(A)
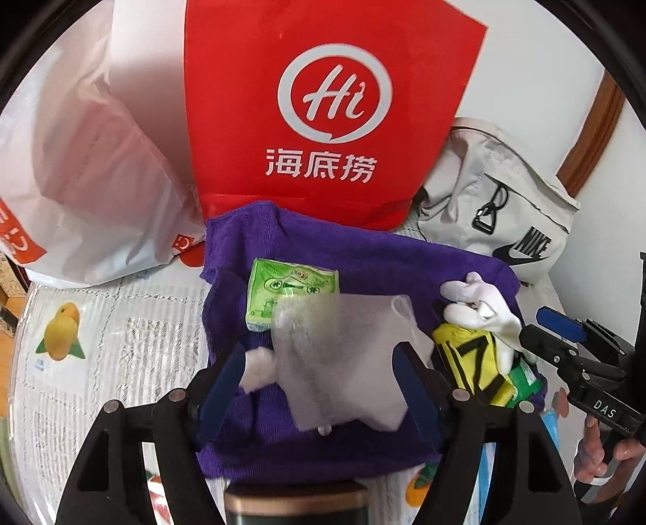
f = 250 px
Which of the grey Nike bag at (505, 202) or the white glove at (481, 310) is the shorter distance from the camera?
white glove
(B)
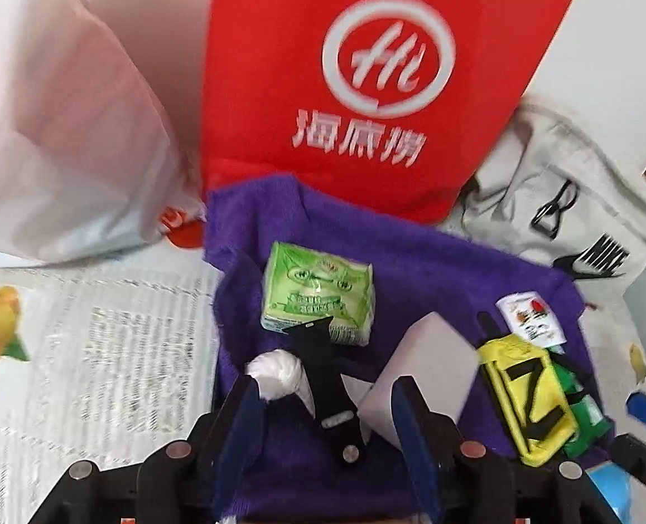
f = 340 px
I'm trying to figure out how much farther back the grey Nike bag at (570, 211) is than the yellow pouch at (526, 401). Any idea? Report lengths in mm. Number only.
64
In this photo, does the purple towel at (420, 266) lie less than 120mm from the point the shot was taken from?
No.
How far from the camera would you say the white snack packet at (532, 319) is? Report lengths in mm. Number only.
282
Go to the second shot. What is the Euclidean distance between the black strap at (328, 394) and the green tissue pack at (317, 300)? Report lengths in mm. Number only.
57
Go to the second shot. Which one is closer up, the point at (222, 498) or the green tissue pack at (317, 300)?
point at (222, 498)
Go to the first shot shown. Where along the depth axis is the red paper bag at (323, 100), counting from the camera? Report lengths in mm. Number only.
147
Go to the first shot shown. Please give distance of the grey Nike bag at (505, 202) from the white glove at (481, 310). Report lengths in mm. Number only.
147
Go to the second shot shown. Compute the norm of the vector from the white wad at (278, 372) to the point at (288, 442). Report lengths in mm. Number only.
44
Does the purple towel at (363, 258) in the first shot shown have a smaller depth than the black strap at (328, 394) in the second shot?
No.
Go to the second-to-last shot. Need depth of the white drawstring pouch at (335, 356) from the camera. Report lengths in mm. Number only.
155
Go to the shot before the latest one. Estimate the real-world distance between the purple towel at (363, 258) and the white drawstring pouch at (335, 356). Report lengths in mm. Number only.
123
